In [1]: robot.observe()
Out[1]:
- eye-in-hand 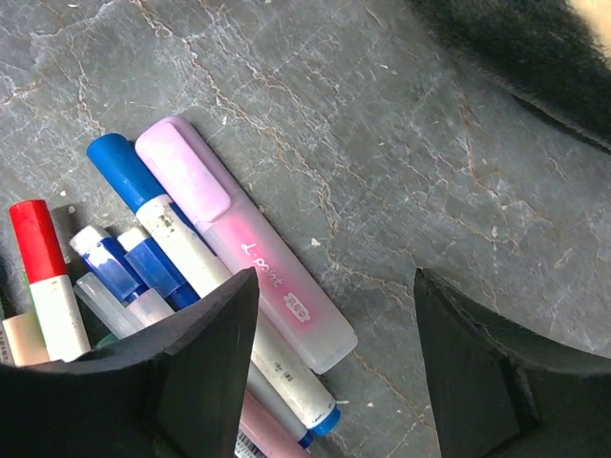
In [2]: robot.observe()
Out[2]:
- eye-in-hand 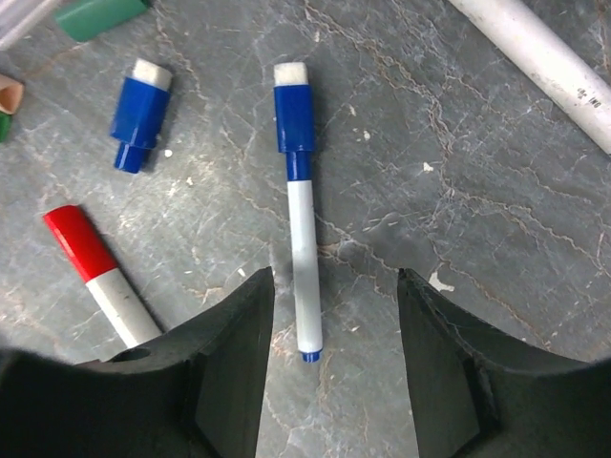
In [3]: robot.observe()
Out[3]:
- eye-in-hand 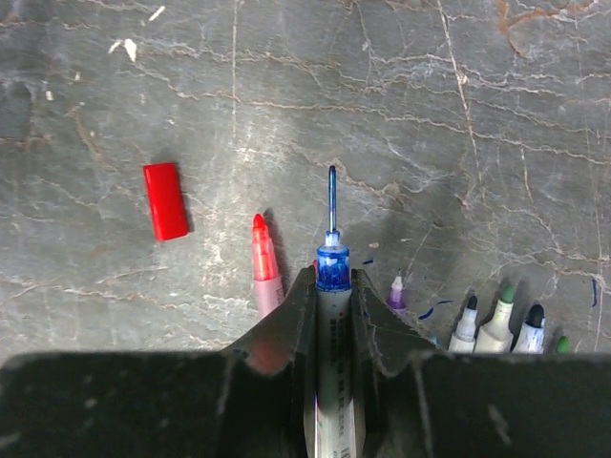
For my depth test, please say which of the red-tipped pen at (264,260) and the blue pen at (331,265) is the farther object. It would be the red-tipped pen.
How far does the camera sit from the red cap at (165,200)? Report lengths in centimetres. Approximately 16.5 centimeters.
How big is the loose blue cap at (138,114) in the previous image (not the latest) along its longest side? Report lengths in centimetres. Roughly 4.0 centimeters at its longest.
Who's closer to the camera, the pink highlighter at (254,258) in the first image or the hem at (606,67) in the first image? It looks like the hem is nearer.
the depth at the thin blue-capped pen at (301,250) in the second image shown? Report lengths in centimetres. Its depth is about 15.5 centimeters.
